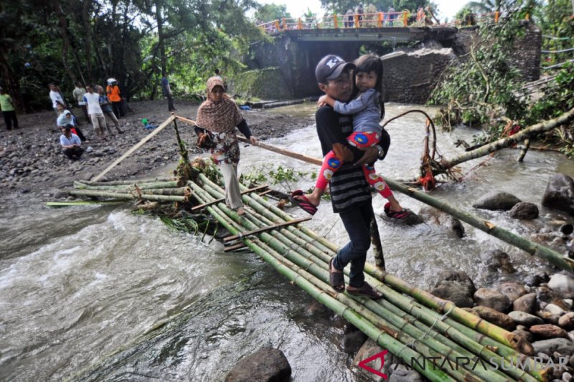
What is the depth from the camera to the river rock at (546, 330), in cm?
233.8
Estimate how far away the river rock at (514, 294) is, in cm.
294.9
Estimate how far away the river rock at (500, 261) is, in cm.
363.3
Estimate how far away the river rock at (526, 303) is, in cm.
266.0
